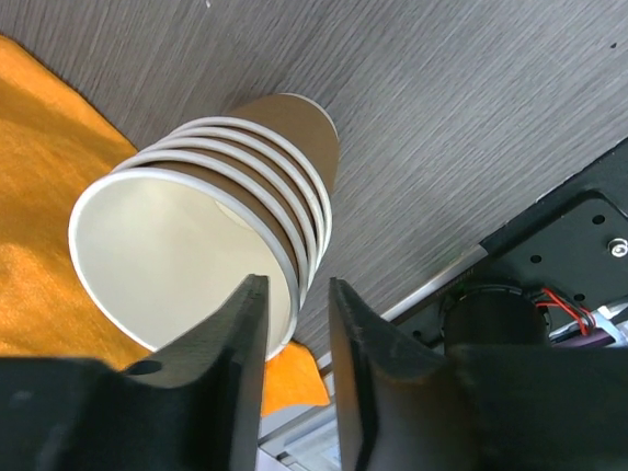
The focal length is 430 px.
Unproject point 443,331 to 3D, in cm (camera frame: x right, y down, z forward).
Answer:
(9.3, 6.9, 31.3)

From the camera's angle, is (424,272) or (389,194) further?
(424,272)

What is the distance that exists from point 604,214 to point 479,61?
0.378ft

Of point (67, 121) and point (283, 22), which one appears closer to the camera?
point (283, 22)

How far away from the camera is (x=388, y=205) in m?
0.279

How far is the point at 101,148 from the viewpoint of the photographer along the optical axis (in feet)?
0.913

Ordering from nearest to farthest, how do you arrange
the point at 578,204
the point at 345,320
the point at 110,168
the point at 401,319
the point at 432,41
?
the point at 345,320 < the point at 432,41 < the point at 578,204 < the point at 110,168 < the point at 401,319

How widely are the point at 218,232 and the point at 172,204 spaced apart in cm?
2.9

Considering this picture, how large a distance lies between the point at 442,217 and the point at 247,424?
0.699ft

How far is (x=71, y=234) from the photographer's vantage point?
14.7 centimetres

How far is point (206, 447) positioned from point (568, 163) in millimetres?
247

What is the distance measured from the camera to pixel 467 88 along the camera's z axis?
0.229 metres

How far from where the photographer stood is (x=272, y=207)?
139 millimetres

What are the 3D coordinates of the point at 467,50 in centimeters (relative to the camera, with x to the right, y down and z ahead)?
(7.9, -9.5, 21.9)

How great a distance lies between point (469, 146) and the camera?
0.246m

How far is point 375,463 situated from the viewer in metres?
0.068

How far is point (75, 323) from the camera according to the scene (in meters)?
0.209

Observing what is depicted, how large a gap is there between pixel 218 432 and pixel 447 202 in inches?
9.15

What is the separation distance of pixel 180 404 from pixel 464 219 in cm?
25.2

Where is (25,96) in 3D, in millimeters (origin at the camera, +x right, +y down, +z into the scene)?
(-184, -89, 267)

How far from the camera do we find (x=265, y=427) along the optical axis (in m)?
0.458

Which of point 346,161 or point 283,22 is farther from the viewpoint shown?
point 346,161

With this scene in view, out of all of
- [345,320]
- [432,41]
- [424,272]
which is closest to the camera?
[345,320]
